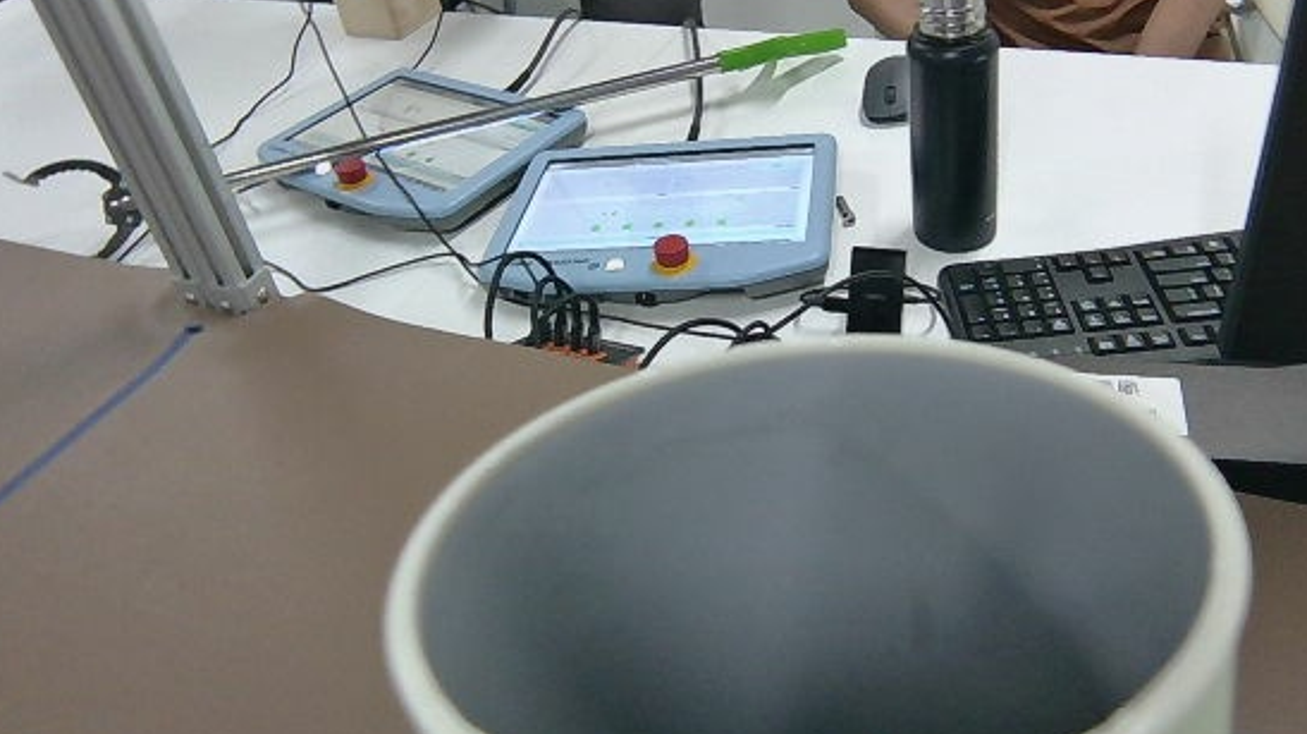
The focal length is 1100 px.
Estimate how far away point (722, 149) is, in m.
1.039
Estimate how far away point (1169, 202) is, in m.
0.944
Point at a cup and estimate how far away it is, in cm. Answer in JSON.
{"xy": [873, 586], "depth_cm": 15.0}
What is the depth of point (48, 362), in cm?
76.0
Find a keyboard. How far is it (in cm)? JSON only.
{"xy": [1148, 300], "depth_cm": 81.5}
